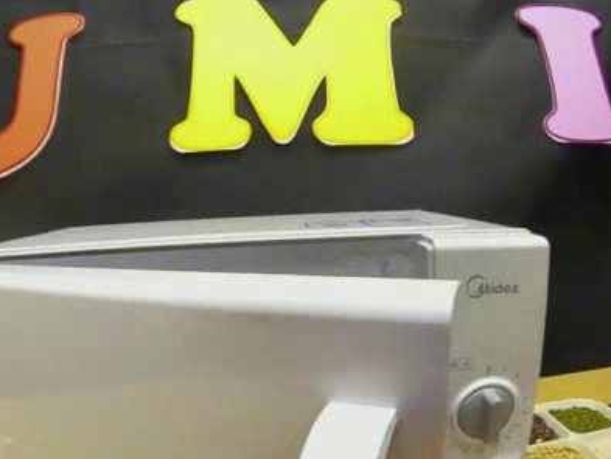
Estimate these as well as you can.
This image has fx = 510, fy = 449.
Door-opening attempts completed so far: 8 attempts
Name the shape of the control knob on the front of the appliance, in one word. Round
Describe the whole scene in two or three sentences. A silver-white Midea microwave stands with its door partly open in front of a black backdrop. Large colorful letters, including a yellow M, hang above it. At the lower right, a white divided tray holds what look like beans or grains.
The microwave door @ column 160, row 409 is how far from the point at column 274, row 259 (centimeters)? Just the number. 12.4
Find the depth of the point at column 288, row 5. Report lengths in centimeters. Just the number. 66.2
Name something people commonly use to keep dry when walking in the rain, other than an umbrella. A raincoat
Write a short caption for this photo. Open microwave beneath colorful letters
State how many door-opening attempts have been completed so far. 8 attempts
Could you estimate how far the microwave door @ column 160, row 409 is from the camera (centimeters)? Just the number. 14.6
